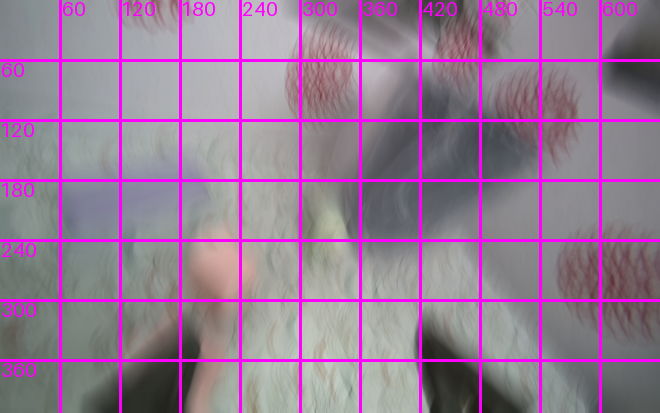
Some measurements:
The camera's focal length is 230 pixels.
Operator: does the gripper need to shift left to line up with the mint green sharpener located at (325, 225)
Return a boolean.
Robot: False
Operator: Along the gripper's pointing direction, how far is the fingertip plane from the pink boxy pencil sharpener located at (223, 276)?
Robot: In the pointing direction, the distance still to close between the jaws and the pink boxy pencil sharpener located at (223, 276) is 121 millimeters.
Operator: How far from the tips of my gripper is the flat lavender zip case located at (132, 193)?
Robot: From the end effector fingertips to the flat lavender zip case located at (132, 193) it is 312 millimeters.
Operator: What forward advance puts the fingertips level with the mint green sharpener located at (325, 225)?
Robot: The forward distance from the fingertips along the tool axis to the mint green sharpener located at (325, 225) is 240 millimeters.
